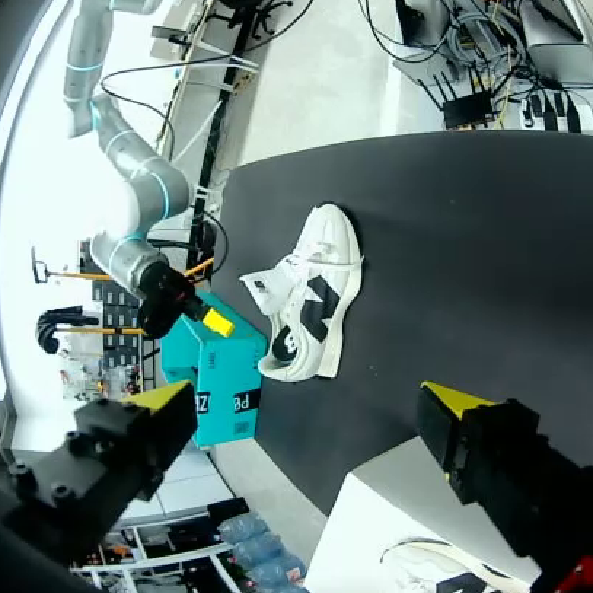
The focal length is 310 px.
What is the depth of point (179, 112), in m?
2.88
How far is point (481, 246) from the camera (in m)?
0.31
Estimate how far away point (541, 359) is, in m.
0.25
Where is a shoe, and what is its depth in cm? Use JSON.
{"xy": [302, 293], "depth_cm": 44.5}
